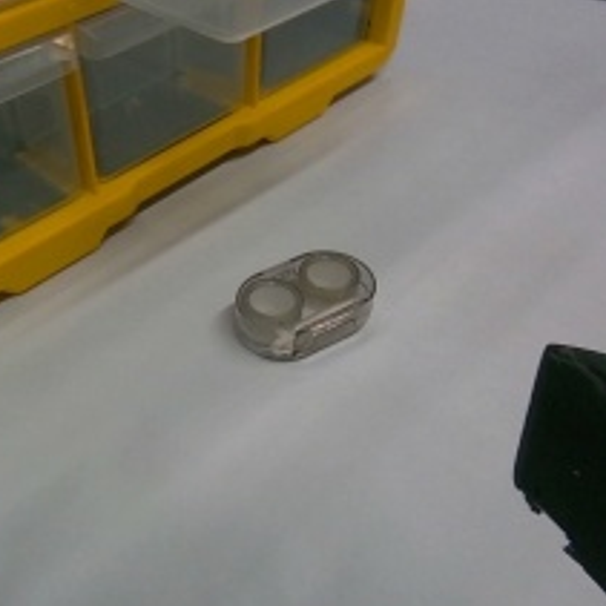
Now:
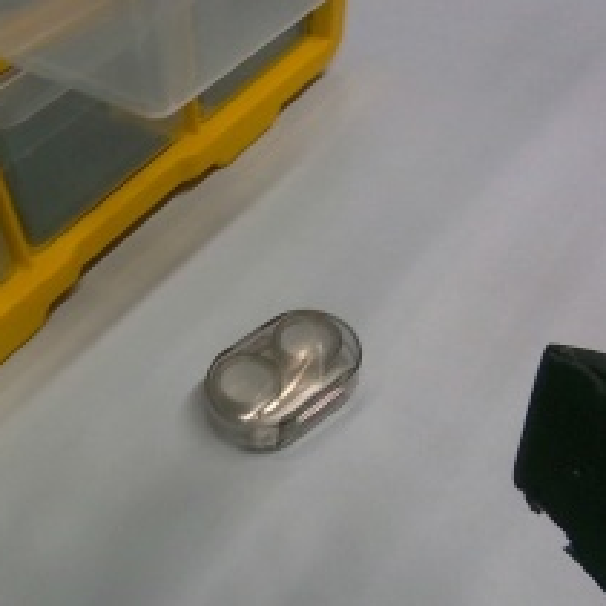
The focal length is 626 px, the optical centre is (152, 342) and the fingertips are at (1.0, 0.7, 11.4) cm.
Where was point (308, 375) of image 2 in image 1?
[327, 301]
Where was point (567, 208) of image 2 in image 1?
[580, 205]
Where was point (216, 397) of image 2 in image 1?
[244, 310]
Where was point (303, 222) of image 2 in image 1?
[338, 192]
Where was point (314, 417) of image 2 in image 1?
[328, 334]
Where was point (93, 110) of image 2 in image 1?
[167, 80]
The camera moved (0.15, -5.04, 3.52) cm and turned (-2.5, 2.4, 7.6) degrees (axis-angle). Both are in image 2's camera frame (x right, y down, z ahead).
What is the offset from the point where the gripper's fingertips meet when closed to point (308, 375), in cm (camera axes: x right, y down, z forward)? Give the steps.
Same point in image 1: (327, 301)
Lens distortion: small
Corrected for the turn = (327, 301) rotated by (2.5, -2.4, -7.6) degrees = (291, 253)
Shift in y = 253 - 375 = -122 px
Pixels from centre = 253 - 342 = -89 px
Depth = (focal length * move down - pixels from centre * move ahead) / shift = (626 * (-5.04) - (-89) * 3.52) / (-122) = (-3155.04 - (-313.28)) / (-122) = -2841.76 / (-122) = 23.3 cm
Right of the camera = (x - centre x) * depth / focal length = (308 - 152) * 23.3 / 626 = 5.8 cm
Down from the camera = (y - centre y) * depth / focal length = (375 - 342) * 23.3 / 626 = 1.2 cm
From the fingertips = (right, down, depth) - fingertips = (5.8, 1.2, 23.3) - (1.0, 0.7, 11.4) = (4.8, 0.5, 11.9) cm
If I closed now, would that point be between the fingertips? no
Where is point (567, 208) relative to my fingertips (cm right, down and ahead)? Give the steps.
Same point in image 1: (580, 205)
Lens distortion: small
Corrected for the turn = (580, 205) rotated by (2.5, -2.4, -7.6) degrees = (525, 127)
Shift in y = 127 - 208 = -81 px
Pixels from centre = 127 - 342 = -215 px
Depth = (focal length * move down - pixels from centre * move ahead) / shift = (626 * (-5.04) - (-215) * 3.52) / (-81) = (-3155.04 - (-756.8)) / (-81) = -2398.24 / (-81) = 29.6 cm
Right of the camera: about 19.8 cm
Down from the camera: about -6.4 cm
From the fingertips = (right, down, depth) - fingertips = (19.8, -6.4, 29.6) - (1.0, 0.7, 11.4) = (18.8, -7.1, 18.2) cm
If I closed now, would that point be between the fingertips? no
